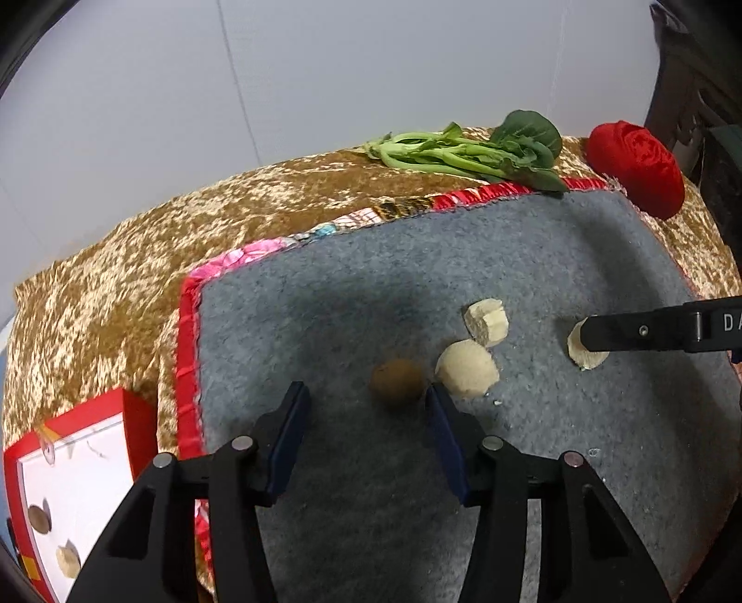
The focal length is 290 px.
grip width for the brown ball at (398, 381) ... 2.3 centimetres.
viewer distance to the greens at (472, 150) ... 20.1 centimetres.
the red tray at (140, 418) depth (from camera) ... 10.5 centimetres.
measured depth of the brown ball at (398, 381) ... 11.2 centimetres.
